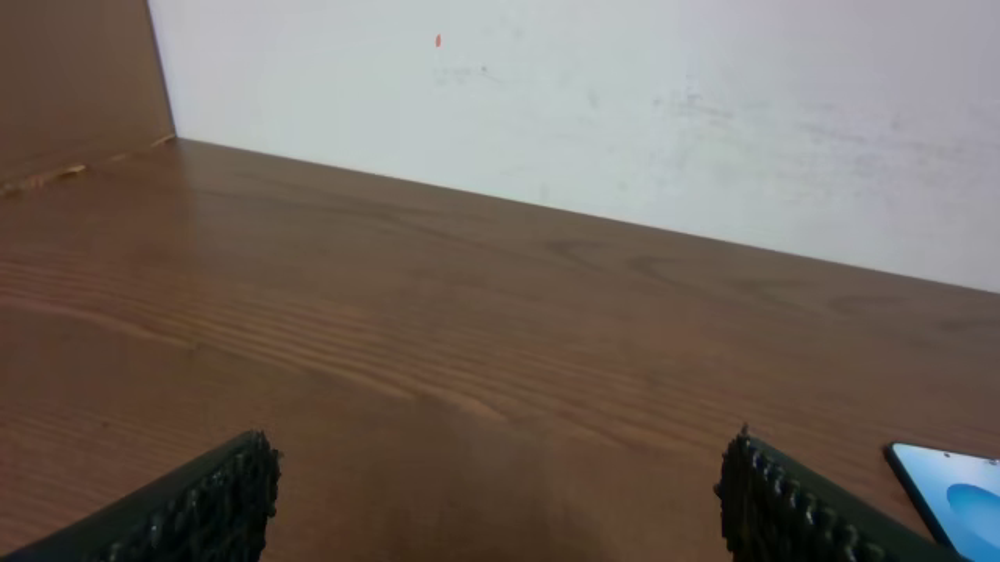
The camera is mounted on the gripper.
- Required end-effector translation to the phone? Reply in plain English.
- 27.9 cm right, 17.7 cm down and 15.9 cm forward to get there.
